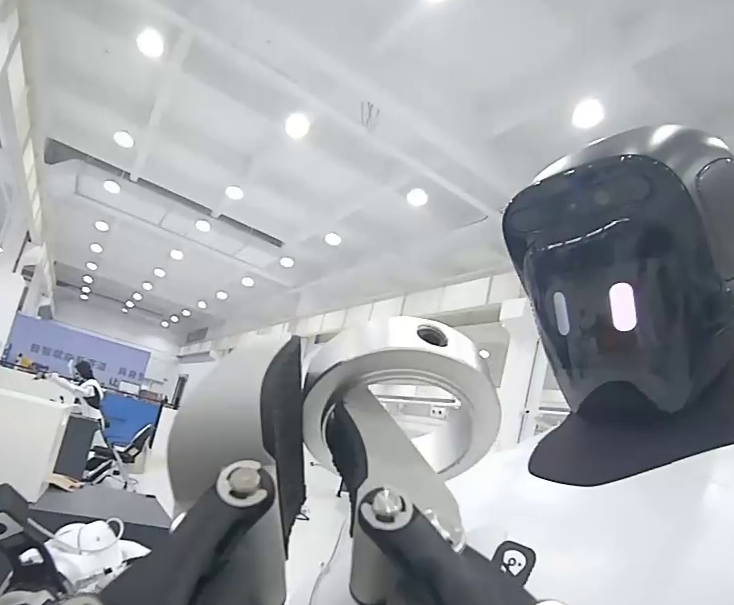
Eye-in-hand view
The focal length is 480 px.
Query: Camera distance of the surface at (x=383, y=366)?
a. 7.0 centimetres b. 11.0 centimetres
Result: b
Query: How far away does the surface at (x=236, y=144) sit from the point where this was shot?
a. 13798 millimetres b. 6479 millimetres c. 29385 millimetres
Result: b
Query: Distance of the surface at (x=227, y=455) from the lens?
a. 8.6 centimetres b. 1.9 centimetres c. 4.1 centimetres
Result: a
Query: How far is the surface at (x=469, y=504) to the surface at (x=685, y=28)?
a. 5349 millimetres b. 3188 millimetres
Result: a
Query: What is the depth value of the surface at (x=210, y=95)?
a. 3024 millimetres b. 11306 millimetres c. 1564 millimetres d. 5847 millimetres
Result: d
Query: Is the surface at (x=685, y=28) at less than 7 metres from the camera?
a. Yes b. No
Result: a
